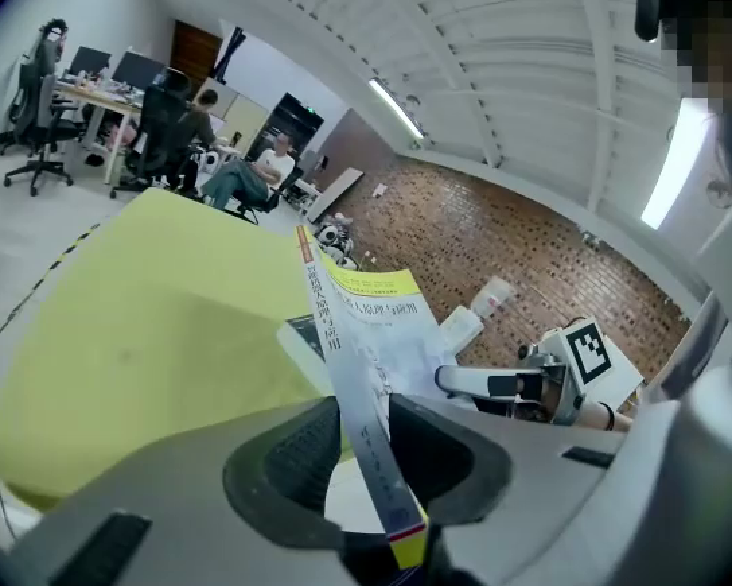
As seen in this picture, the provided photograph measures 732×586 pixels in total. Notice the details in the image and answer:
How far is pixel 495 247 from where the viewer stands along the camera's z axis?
226.6 centimetres

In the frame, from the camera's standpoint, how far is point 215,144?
138.2 cm

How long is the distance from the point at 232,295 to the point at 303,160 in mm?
8789

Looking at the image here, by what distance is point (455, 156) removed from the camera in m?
2.99

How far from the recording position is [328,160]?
6.23 metres

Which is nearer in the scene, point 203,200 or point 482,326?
point 203,200

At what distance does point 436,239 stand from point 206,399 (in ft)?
10.17

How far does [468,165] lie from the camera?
2788mm

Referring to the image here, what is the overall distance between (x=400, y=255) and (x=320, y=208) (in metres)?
2.76

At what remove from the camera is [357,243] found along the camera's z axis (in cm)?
400.9

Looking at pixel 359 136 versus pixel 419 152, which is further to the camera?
pixel 359 136

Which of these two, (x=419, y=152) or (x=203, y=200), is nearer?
(x=203, y=200)

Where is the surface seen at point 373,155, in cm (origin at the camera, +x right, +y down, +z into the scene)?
(19.5, -342.9, 454.9)

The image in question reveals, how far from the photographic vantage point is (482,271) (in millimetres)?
2316

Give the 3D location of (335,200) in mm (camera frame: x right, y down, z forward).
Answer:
(-771, -2401, 4969)

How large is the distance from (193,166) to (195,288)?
219.5 centimetres

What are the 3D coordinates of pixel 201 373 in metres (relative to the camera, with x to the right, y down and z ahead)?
(-0.170, 0.083, 0.166)

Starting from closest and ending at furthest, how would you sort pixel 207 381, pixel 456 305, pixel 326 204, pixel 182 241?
pixel 207 381 → pixel 182 241 → pixel 456 305 → pixel 326 204

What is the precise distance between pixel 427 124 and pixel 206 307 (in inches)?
170.09

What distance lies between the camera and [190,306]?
0.21m

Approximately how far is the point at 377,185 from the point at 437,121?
1.76m

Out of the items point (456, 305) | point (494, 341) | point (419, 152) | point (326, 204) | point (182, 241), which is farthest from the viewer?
point (326, 204)

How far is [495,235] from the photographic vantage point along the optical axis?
7.531ft
